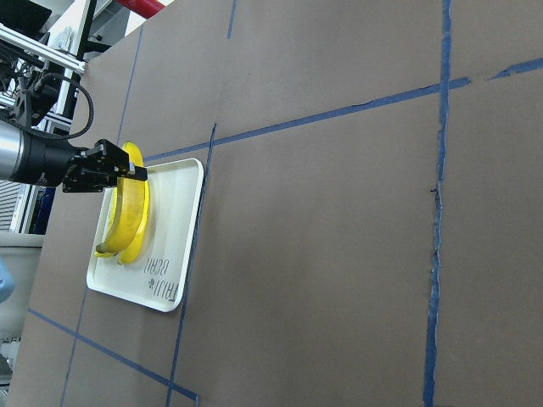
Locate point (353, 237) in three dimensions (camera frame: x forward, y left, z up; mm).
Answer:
(443, -91, -40)

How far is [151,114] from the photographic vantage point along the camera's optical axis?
884mm

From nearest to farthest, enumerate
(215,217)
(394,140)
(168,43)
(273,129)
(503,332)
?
(503,332) → (394,140) → (273,129) → (215,217) → (168,43)

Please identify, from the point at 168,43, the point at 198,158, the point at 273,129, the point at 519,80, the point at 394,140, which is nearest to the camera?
the point at 519,80

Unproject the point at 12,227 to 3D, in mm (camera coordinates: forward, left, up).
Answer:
(1632, 1086, -106)

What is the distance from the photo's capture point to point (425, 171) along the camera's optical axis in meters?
0.402

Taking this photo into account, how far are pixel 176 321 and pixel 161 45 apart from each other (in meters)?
0.646

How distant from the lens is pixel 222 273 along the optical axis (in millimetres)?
587

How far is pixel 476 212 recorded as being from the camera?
35.8 cm

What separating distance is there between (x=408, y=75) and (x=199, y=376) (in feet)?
1.603

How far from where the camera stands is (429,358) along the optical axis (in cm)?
35.7

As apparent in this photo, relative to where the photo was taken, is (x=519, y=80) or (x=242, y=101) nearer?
(x=519, y=80)

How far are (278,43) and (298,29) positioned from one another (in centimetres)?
4.0

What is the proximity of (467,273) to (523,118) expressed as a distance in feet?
0.484

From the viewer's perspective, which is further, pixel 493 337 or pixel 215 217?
pixel 215 217

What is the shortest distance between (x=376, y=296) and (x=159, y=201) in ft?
1.616

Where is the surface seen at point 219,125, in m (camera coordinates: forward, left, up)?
(0.683, 0.093, 0.133)

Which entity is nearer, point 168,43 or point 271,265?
point 271,265

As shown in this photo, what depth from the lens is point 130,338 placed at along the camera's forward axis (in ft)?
2.372

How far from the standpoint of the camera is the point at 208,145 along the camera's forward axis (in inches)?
27.28

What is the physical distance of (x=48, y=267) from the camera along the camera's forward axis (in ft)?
3.665

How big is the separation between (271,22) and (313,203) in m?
0.336

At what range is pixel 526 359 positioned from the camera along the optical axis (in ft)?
1.009
